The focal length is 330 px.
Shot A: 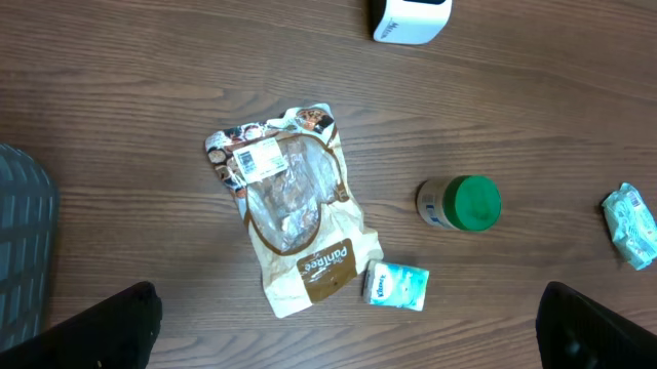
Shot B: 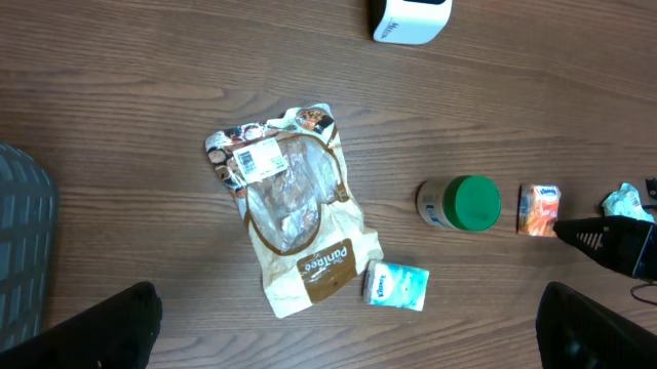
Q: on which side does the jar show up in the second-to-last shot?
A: Right.
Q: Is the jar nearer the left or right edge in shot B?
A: Right.
